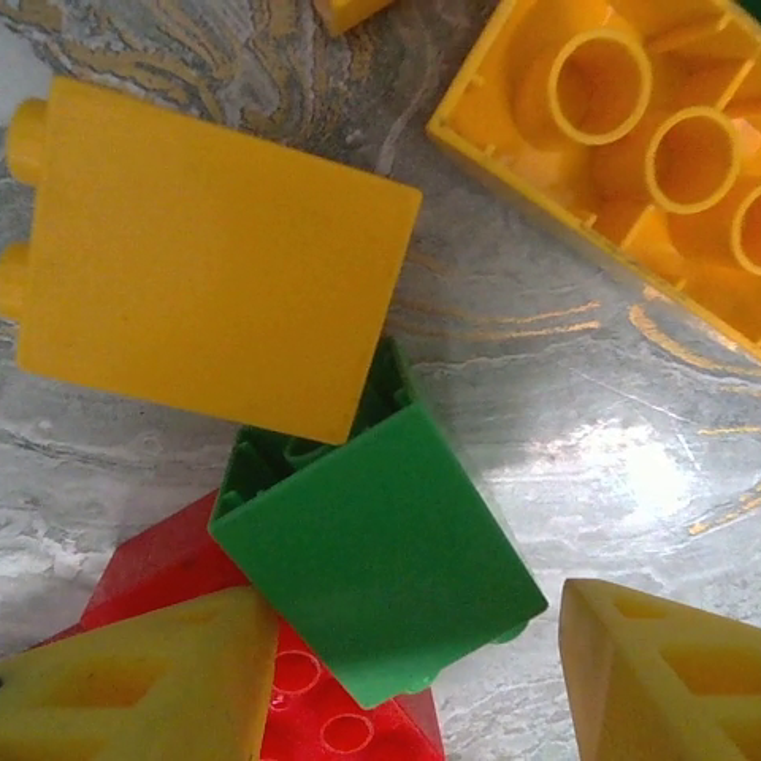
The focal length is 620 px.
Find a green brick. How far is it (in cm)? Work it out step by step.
Pixel: (371, 543)
Edge pixels: (266, 595), (468, 477)
Size in the image = √((468 - 266)² + (595 - 477)²) = 234 px
Real size ≈ 3.1 cm
Depth = focal length × real size / size in the image = 620 × 3.1 / 234 = 8.2 cm
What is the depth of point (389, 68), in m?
0.092
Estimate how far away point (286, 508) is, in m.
0.078
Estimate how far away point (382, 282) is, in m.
0.070
